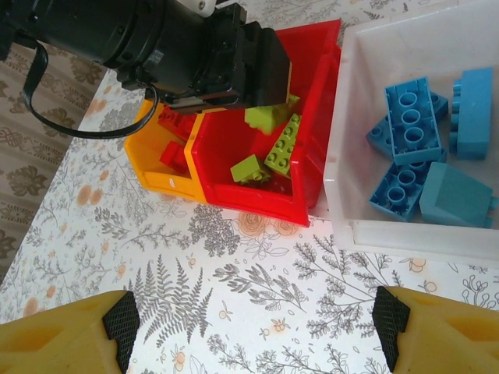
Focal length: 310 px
which way to nudge the arm for the white bin @ (x=447, y=38), left or right
[a] right
[b] left
a
Gripper pointing at the lime green brick @ (x=250, y=169) with under 2 cm of offset from its axis?
[a] No
[b] Yes
a
How far to the left or right of where the gripper is pointing is the light blue brick @ (x=415, y=135)?
[a] 12.5 cm left
[b] 12.5 cm right
b
